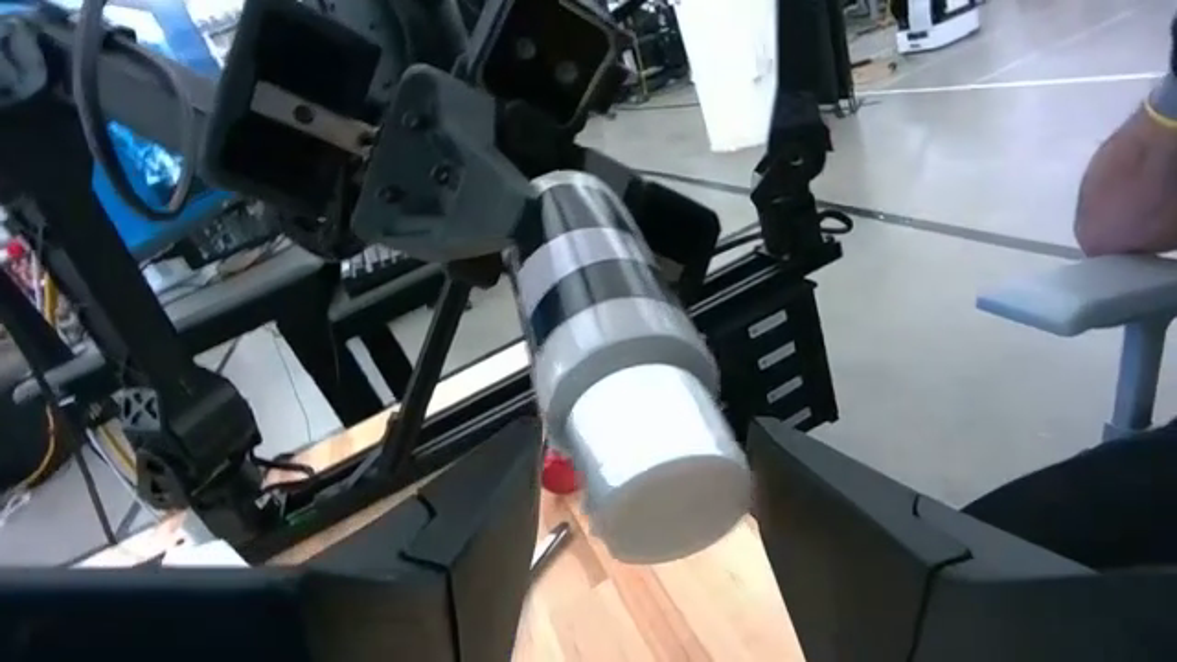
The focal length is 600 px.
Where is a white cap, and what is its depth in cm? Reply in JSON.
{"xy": [659, 460], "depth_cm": 8.4}
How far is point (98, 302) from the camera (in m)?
0.411
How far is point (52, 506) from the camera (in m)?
3.275
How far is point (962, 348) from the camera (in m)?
1.729
